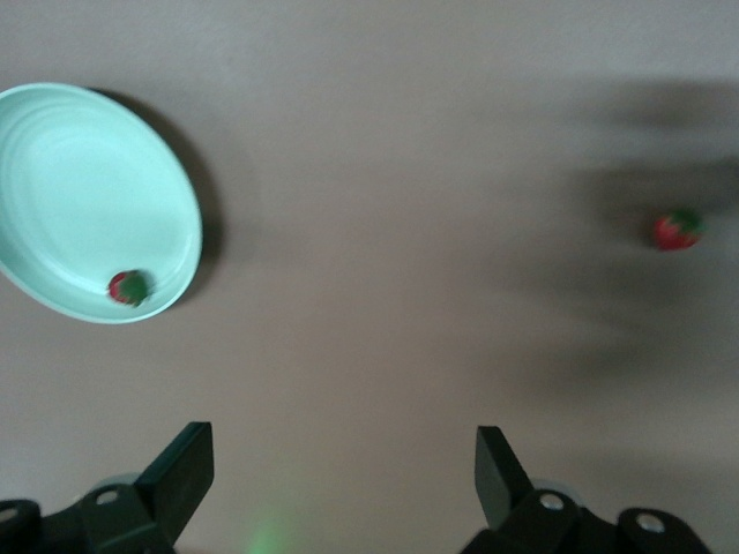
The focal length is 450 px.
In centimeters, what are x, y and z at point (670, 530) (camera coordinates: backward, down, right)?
(-9.3, 5.2, 6.2)

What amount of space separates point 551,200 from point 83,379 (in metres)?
0.489

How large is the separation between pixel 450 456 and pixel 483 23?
40.0 centimetres

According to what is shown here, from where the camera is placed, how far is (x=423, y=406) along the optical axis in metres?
0.448

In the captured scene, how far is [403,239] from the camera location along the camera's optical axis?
37.7cm

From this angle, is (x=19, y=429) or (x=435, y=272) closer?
(x=435, y=272)

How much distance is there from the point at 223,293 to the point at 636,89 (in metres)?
0.371

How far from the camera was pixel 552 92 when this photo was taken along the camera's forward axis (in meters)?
0.324

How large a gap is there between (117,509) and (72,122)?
1.171ft

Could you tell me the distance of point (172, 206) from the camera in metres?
0.374

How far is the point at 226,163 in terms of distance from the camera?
0.361 metres

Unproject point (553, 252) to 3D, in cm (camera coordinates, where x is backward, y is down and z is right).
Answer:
(-37.3, -2.5, 15.1)

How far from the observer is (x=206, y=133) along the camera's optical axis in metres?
0.352

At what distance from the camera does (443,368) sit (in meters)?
0.427

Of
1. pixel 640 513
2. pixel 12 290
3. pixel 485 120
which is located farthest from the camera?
pixel 12 290

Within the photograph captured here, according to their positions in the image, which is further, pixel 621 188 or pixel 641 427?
pixel 641 427

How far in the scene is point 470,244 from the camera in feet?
1.230

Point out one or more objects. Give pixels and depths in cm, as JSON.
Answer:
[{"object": "strawberry", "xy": [678, 230], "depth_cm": 33.7}]
